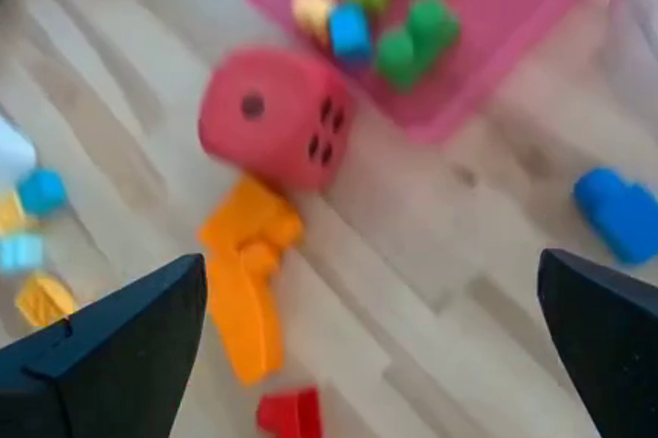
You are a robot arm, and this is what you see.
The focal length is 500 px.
1. If a zoomed-in crop is centered on the blue brick @ x=634, y=226 and I want it on the green brick @ x=411, y=46 instead, which way do I slide the crop, right or left?
Left
2. To keep clear of the blue brick @ x=634, y=226, should the operator jog the gripper to the right or left, as seen in the camera image?
Left
3. Would it be a mistake to describe the green brick @ x=411, y=46 as being to the right of the red die @ x=276, y=112 in this photo?
No
